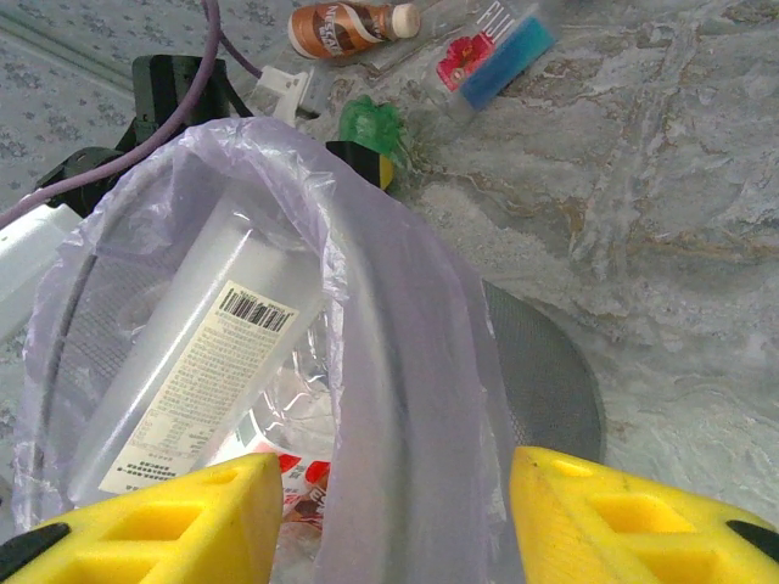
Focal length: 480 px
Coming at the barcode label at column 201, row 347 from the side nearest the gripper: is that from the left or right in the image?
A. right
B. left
A
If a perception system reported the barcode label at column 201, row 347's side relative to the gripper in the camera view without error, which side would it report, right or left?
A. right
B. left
B
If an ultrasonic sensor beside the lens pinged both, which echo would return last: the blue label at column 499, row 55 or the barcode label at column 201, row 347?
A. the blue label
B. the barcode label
A
